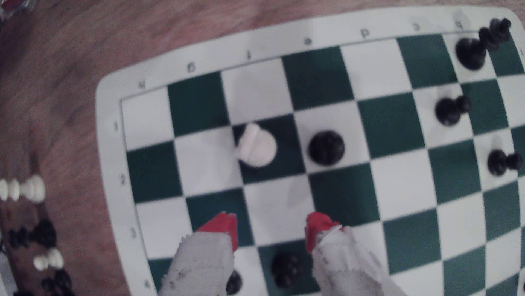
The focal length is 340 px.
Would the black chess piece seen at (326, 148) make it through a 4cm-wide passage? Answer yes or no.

yes

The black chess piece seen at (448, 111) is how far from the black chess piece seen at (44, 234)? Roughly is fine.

30cm

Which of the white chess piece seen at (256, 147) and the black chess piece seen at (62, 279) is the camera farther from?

the black chess piece

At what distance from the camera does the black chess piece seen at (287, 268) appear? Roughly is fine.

18cm

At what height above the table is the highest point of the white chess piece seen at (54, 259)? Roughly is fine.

2cm

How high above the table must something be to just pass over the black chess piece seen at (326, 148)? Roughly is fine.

2cm

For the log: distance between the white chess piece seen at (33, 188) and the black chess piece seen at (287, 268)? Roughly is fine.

20cm

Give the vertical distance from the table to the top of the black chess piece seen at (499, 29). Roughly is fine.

6cm

